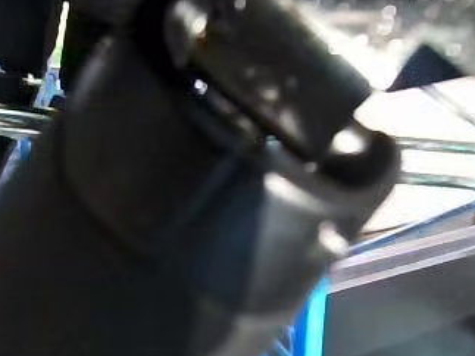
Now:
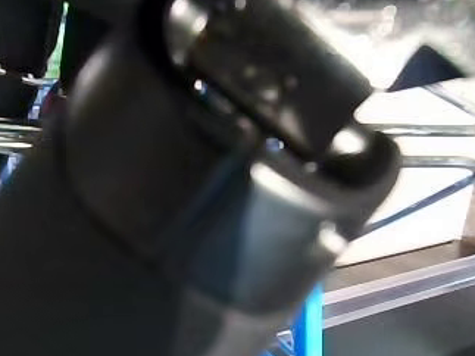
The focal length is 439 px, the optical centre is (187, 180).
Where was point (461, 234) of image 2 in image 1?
out of view
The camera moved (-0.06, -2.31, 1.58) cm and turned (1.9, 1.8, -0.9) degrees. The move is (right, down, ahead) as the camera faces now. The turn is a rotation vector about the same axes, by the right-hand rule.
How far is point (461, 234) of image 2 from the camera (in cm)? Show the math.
Same point in image 1: out of view, so can't triangulate
Estimated depth ≈ 95.2 cm
